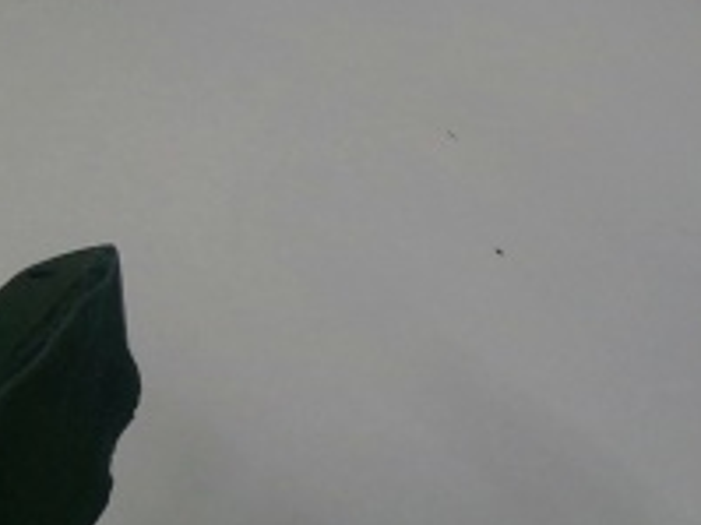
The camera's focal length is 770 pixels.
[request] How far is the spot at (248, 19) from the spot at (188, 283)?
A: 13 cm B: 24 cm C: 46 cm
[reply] A: 13 cm
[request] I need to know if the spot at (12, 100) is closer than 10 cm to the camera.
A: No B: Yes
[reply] A: No
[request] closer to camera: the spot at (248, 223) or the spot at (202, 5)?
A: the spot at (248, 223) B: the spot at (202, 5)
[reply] A: the spot at (248, 223)
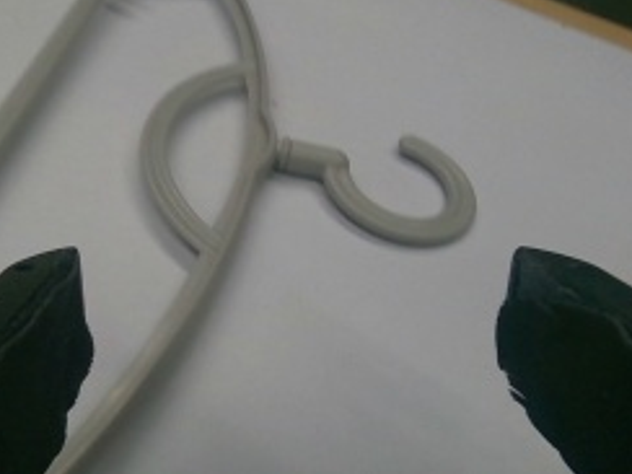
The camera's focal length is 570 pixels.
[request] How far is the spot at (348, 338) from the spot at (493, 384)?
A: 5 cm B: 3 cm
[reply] A: 5 cm
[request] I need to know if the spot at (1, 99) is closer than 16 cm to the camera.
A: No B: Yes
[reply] A: No
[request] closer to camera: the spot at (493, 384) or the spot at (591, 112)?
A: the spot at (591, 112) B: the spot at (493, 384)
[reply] B: the spot at (493, 384)
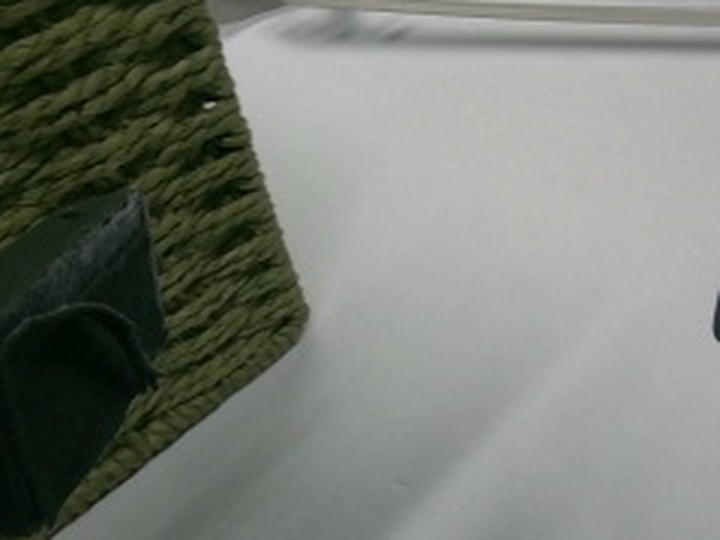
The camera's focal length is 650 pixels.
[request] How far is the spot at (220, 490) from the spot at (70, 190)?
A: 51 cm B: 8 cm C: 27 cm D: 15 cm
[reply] B: 8 cm
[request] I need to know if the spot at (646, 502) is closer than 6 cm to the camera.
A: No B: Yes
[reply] A: No
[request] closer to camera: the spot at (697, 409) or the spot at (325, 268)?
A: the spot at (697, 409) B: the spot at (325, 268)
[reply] A: the spot at (697, 409)
